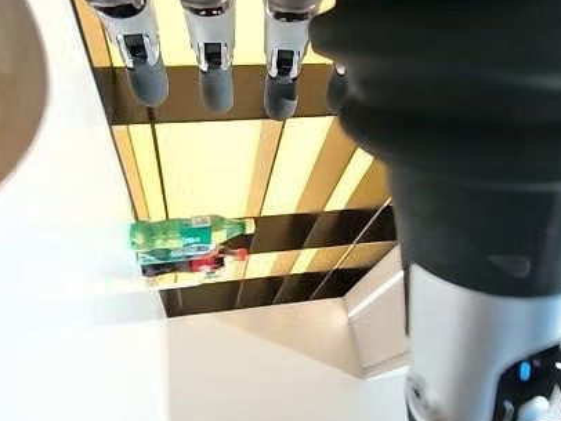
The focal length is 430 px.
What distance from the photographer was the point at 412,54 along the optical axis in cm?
5.8

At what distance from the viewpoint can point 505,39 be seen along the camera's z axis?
53 millimetres

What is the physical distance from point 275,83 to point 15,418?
0.773 ft

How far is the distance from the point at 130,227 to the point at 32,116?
23.05 inches

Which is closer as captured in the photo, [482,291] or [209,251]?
[482,291]

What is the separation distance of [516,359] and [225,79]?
150 millimetres

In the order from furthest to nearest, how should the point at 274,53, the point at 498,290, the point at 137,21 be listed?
the point at 274,53
the point at 137,21
the point at 498,290

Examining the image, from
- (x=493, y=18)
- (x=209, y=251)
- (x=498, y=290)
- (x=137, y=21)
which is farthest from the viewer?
(x=209, y=251)

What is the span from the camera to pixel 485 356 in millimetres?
82

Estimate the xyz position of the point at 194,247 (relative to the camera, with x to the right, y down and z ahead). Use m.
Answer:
(-0.157, 0.067, 0.772)

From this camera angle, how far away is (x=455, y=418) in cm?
9.2

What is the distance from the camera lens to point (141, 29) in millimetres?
138

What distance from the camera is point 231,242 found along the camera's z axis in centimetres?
90.2

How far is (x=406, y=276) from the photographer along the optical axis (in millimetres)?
86

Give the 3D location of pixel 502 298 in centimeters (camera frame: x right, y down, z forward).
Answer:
(3.6, 1.4, 7.4)

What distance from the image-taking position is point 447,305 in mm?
80

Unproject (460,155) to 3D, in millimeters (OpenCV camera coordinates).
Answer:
(25, -8, 62)

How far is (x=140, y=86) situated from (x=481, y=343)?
0.143 m

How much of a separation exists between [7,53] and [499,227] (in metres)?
0.211

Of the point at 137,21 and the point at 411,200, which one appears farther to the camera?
the point at 137,21

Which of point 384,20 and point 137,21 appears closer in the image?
point 384,20

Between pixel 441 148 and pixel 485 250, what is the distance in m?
0.019

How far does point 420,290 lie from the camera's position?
83 mm
